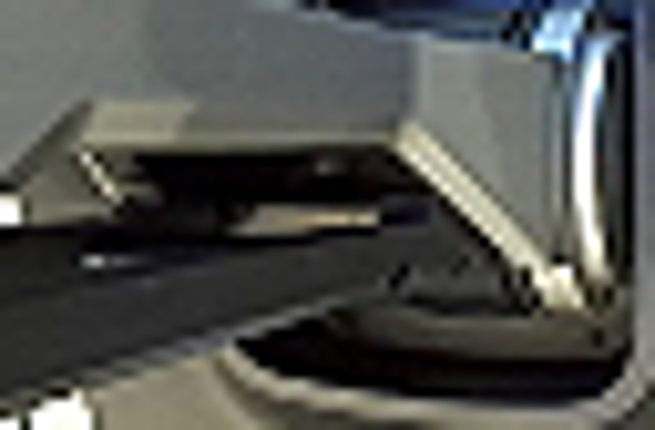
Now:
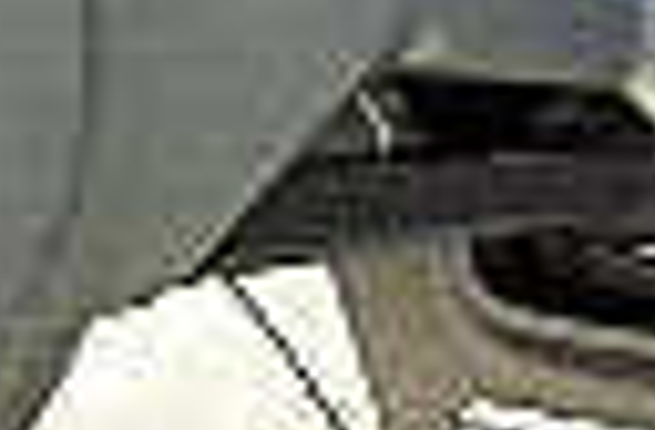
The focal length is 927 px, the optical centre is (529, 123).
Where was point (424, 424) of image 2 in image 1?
out of view
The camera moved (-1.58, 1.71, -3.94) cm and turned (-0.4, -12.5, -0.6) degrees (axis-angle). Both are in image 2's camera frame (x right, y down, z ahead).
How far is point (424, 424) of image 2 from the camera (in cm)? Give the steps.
In image 1: out of view, so can't triangulate
Estimated depth ≈ 54.4 cm
